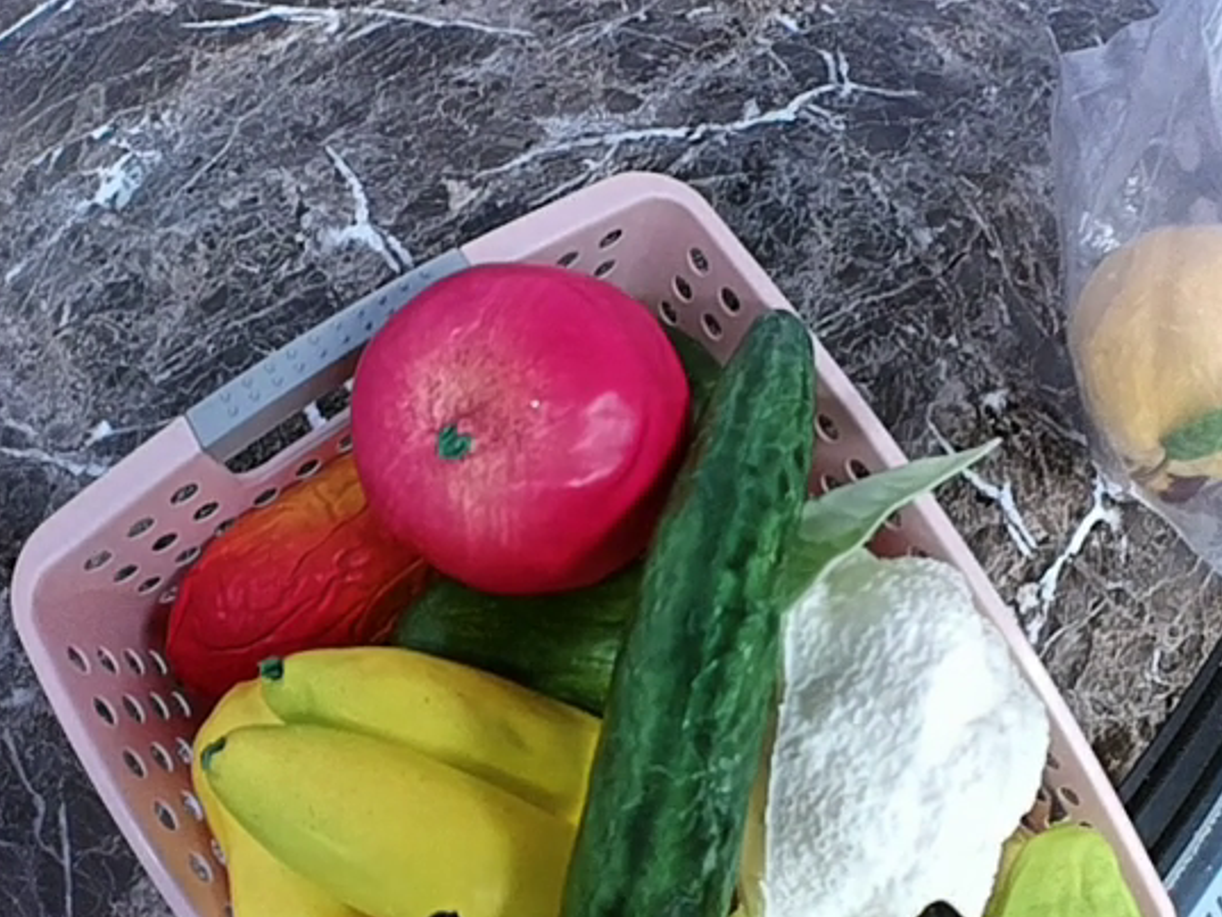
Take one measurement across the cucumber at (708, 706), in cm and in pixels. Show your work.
Actual size ≈ 2.8 cm
Endpoints: (613, 685), (768, 720)
Apparent size = √((768 - 613)² + (720 - 685)²) = 159 px
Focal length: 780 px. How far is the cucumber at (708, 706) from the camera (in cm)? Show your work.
Distance from the camera = focal length × actual size / apparent size = 780 × 2.8 / 159 = 13.7 cm
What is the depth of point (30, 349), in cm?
22.3
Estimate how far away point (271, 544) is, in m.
0.186
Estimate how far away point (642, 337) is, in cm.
15.5
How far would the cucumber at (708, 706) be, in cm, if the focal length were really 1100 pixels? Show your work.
Distance from the camera = focal length × actual size / apparent size = 1100 × 2.8 / 159 = 19.4 cm
